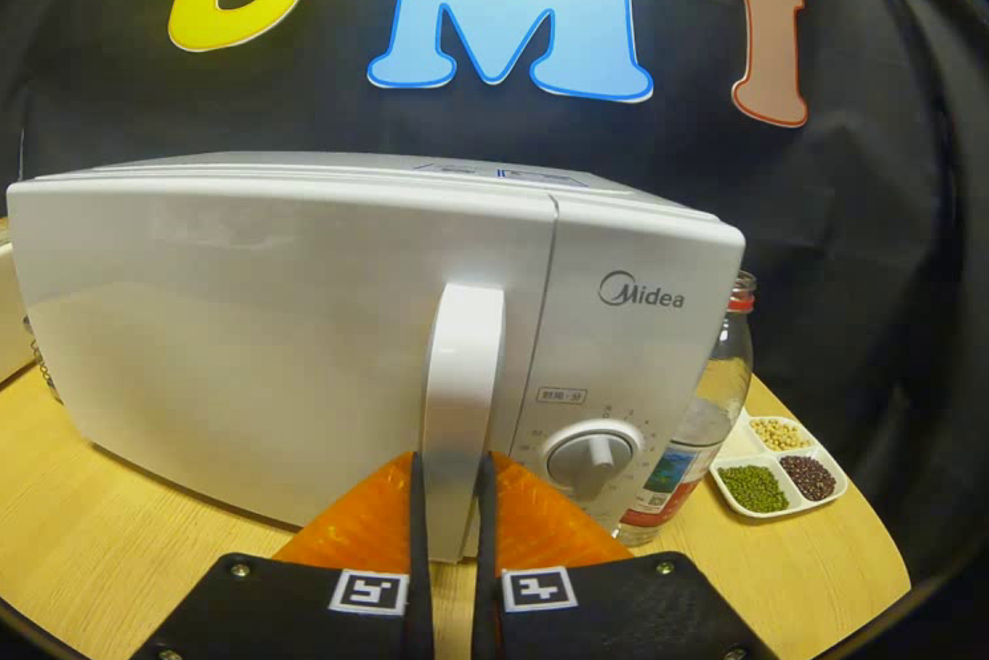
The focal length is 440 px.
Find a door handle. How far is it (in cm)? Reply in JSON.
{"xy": [462, 379], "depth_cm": 11.6}
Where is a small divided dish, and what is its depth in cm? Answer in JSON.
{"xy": [778, 468], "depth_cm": 26.2}
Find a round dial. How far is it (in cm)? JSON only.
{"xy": [594, 458], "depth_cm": 14.4}
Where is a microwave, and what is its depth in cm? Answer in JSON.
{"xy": [283, 337], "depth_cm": 14.2}
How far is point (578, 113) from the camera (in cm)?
45.6
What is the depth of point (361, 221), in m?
0.12
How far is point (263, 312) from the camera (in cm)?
13.9
